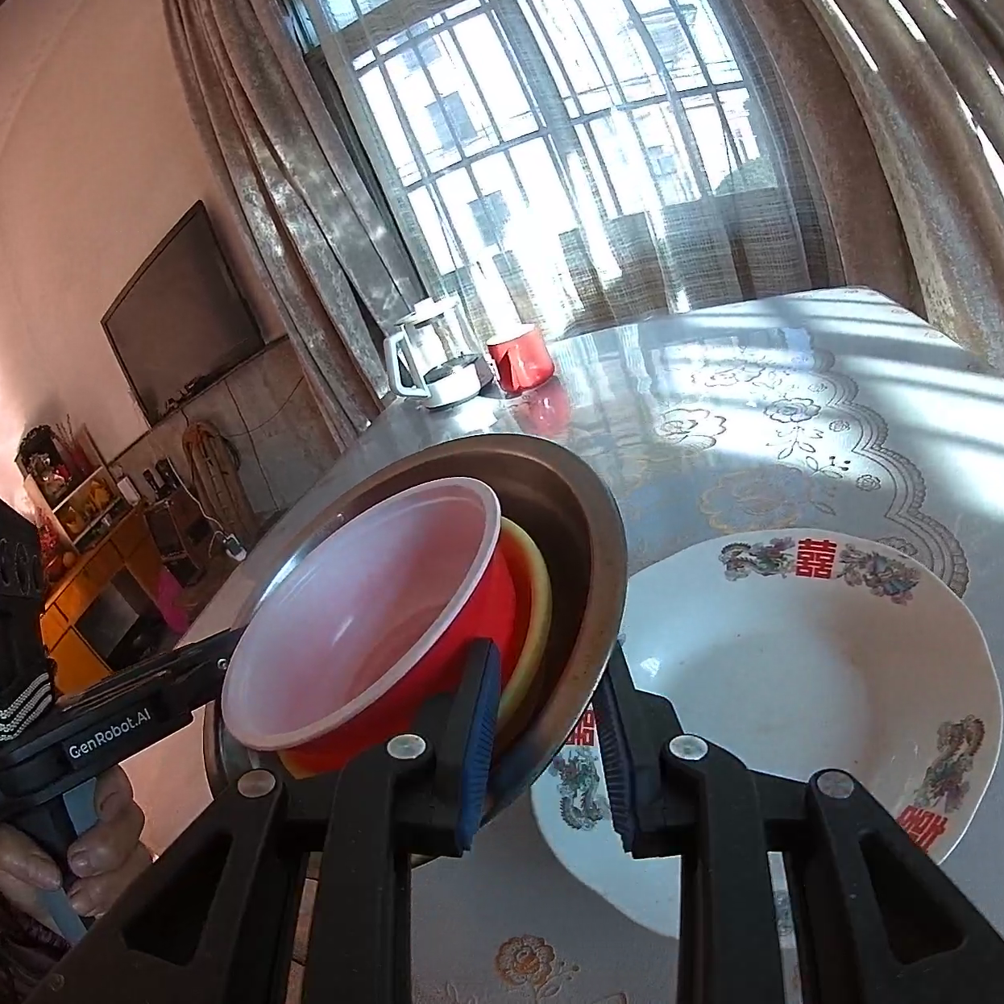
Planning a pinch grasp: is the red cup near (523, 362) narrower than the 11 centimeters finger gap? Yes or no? yes
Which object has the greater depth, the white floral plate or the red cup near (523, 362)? the red cup
